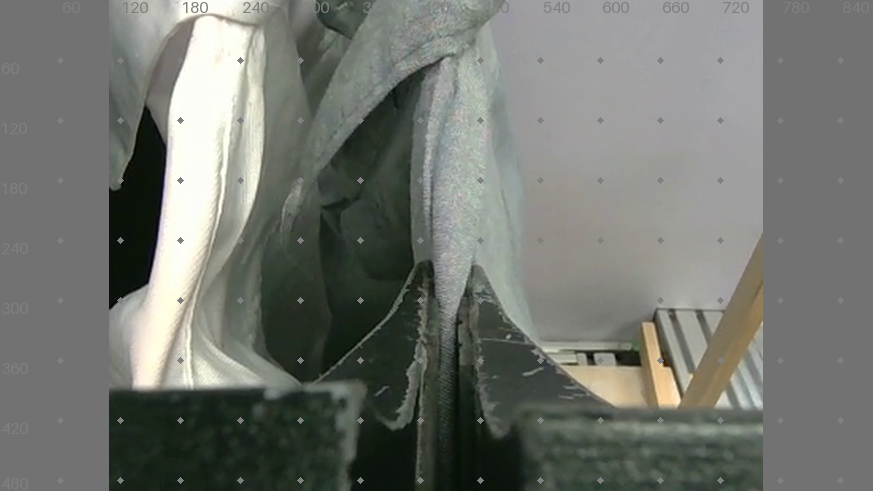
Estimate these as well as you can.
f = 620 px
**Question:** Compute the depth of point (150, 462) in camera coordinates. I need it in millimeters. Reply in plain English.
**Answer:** Its depth is about 33 mm.

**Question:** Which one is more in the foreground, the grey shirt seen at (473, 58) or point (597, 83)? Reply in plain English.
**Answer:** I'd say the grey shirt seen at (473, 58).

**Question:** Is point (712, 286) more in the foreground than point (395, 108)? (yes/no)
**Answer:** no

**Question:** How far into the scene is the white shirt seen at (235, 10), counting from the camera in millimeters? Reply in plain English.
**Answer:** The white shirt seen at (235, 10) sits about 150 mm away.

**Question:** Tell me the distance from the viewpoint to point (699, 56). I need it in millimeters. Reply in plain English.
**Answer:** Estimated at 465 mm.

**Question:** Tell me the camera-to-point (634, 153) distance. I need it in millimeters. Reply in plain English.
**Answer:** Close to 528 mm.

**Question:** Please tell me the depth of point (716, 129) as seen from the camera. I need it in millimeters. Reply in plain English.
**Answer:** Somewhere near 512 mm.

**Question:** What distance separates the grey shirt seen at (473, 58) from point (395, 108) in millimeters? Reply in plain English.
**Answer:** I get 25 mm.

